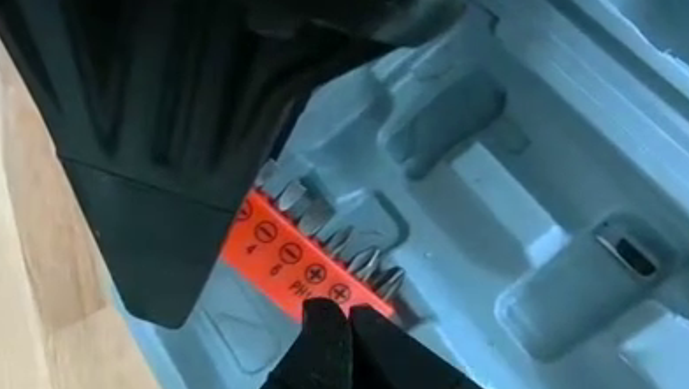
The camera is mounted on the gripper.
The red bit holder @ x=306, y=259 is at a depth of 126 millimetres.
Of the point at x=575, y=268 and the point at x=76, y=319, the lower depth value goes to the point at x=575, y=268.
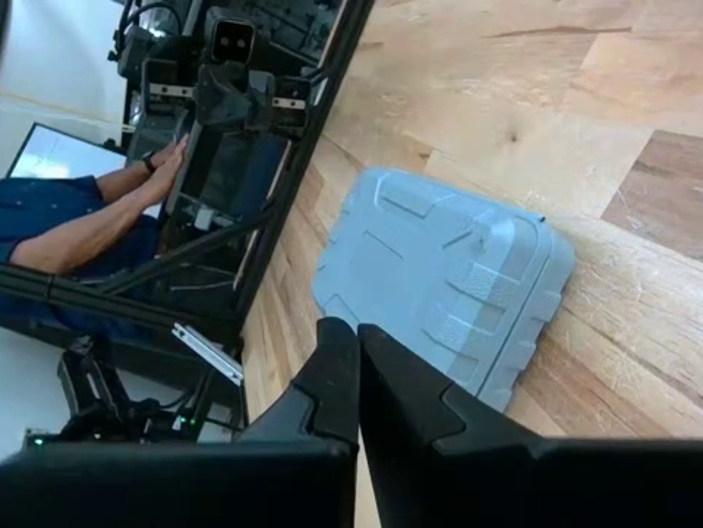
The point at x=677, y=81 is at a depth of 214 millimetres.
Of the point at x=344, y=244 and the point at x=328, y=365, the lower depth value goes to the point at x=328, y=365.
